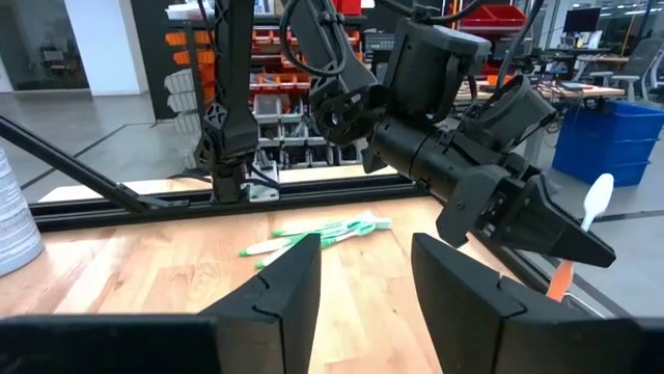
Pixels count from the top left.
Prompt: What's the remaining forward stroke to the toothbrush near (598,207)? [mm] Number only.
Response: 106

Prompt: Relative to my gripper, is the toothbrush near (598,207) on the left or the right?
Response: right

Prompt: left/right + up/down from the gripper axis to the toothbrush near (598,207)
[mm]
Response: 166 right, 34 down

